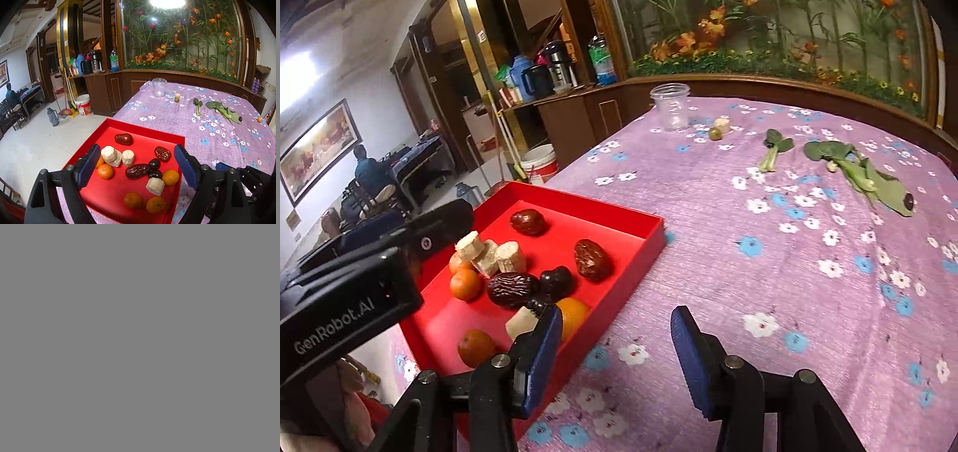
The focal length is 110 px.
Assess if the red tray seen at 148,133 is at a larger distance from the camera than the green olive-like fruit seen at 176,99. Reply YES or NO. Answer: NO
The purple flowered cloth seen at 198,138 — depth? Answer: That's 28.6cm.
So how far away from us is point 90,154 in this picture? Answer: Roughly 9.0cm from the viewpoint.
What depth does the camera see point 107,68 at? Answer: Somewhere near 144.2cm.
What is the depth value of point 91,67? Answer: 143.7cm.
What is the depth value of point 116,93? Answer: 157.3cm or so.
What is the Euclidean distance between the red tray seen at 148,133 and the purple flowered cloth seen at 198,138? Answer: Roughly 16.1cm.
